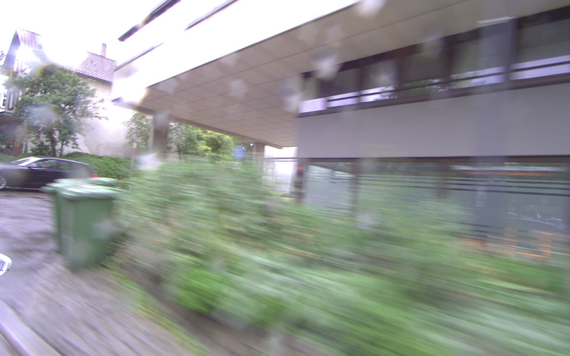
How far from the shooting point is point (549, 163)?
6.23 metres

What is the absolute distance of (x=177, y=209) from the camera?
3767 millimetres

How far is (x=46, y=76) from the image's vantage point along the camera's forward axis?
1939cm

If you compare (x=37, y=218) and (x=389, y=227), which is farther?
(x=37, y=218)

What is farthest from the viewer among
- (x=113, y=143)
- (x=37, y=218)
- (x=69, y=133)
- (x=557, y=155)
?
(x=113, y=143)

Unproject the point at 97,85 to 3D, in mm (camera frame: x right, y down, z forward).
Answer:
(-15992, -8210, 24807)

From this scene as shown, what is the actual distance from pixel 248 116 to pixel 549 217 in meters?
14.8

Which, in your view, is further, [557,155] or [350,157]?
[350,157]

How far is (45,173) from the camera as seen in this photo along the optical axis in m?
11.5

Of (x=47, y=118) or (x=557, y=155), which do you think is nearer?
(x=557, y=155)

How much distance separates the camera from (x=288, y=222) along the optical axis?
11.5ft

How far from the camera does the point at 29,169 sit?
11009 millimetres

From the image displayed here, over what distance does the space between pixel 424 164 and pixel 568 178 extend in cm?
339

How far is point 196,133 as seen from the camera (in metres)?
29.6

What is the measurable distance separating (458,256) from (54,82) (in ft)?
78.4

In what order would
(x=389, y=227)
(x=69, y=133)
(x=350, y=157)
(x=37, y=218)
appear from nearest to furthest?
(x=389, y=227), (x=37, y=218), (x=350, y=157), (x=69, y=133)

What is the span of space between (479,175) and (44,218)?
10290 mm

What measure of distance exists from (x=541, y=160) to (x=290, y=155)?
4904 centimetres

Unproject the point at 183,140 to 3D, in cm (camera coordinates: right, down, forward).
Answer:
(-925, -395, 2640)

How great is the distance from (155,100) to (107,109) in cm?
960

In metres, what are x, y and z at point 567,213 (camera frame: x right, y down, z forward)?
(5.73, 0.55, 5.97)

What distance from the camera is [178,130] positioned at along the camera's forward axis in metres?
26.9

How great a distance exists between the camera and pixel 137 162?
83.3 ft
